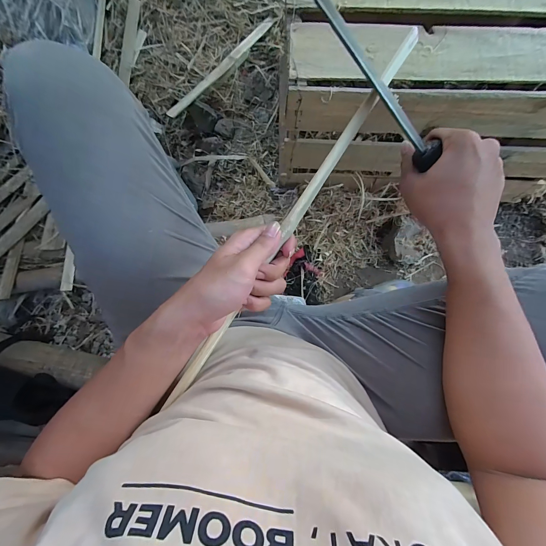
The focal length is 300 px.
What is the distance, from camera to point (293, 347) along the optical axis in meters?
0.352

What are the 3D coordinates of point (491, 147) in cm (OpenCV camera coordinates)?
(20.2, -11.6, 27.8)

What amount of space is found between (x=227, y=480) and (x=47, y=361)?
0.603 meters

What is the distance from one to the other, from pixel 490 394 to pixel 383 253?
48.4 cm

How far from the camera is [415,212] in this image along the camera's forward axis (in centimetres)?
30.4

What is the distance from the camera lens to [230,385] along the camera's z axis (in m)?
0.287

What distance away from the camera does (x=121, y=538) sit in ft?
0.502

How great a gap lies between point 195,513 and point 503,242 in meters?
0.911

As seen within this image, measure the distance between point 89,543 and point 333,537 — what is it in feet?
0.418

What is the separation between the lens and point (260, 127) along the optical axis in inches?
31.93

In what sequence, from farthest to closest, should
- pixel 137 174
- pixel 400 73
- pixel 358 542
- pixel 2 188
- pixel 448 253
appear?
pixel 2 188
pixel 400 73
pixel 137 174
pixel 448 253
pixel 358 542

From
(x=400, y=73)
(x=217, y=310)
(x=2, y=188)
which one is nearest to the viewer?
(x=217, y=310)

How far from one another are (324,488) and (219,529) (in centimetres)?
6.4

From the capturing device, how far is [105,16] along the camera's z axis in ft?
2.605

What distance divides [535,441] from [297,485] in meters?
0.219

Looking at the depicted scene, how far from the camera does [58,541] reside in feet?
0.526

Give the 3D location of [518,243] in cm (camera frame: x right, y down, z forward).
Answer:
(62.7, -7.6, 76.8)

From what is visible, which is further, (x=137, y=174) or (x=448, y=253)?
(x=137, y=174)

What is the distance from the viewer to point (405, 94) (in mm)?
452

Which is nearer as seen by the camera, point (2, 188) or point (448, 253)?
point (448, 253)

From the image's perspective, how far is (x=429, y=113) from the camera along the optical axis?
47.3 centimetres

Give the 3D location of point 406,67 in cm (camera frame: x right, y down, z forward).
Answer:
(19.6, -30.1, 44.1)

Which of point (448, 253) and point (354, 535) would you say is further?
point (448, 253)
